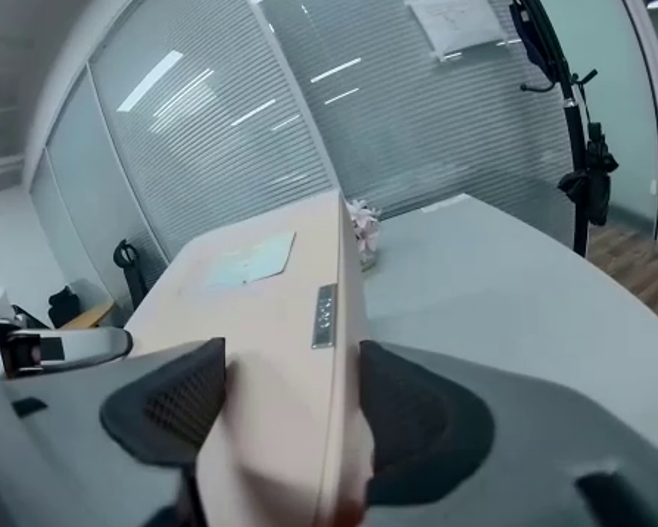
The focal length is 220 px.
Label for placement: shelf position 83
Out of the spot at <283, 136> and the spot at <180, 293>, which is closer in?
spot at <180, 293>

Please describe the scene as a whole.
A pale beige, flat-sided object with a pale green patch and a small grey strip on it extends forward between two dark gripper fingers. A white table with pink flowers near its edge is visible to the right. Glass partitions with horizontal lines stand in the background, and a dark pole with black items hanging from it is at the right.

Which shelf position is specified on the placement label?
Shelf position 83

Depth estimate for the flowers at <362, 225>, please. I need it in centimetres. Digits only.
46.0

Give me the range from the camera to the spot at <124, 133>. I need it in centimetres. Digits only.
77.0

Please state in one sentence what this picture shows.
The picture shows a close view of a pale beige, flat-sided object between two dark gripper fingers, in an office-like room with glass partitions.

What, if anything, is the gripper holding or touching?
A pale beige, flat-sided object

